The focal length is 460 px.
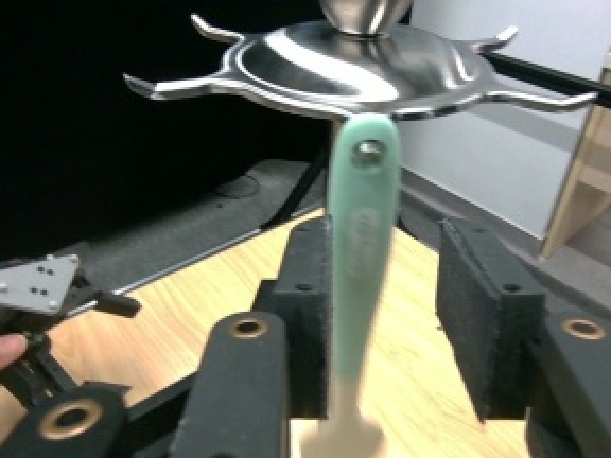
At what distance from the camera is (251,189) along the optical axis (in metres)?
1.968

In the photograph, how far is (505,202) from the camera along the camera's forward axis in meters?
1.611

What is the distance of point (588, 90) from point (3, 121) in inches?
57.94

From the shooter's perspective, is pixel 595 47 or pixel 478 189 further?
pixel 478 189

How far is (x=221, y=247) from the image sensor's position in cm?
165.3

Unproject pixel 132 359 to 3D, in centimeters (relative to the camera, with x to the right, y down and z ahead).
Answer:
(-19.3, 14.7, 53.8)

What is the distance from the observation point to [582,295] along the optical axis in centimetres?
142.7

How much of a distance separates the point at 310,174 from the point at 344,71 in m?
1.598

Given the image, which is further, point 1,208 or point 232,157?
point 232,157

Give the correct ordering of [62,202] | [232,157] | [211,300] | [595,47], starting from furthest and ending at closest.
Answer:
[232,157] > [62,202] > [595,47] > [211,300]

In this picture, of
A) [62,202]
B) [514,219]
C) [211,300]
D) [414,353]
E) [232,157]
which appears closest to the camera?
[414,353]

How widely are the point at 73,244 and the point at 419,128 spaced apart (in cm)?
131.5

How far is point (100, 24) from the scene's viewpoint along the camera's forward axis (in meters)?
1.321

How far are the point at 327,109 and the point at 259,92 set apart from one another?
0.020 meters

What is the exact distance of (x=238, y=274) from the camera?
25.62 inches

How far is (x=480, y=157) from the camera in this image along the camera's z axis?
1622 mm

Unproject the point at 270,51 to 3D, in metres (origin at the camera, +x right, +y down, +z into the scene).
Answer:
(-0.010, -0.053, 0.139)

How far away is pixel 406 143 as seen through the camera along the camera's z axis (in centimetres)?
188.5

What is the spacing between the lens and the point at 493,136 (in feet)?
5.077

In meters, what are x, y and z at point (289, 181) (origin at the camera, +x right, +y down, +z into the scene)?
(-0.064, -0.208, 2.025)

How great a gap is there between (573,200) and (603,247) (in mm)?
295

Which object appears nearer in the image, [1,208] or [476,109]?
[1,208]

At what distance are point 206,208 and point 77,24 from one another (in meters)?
0.770
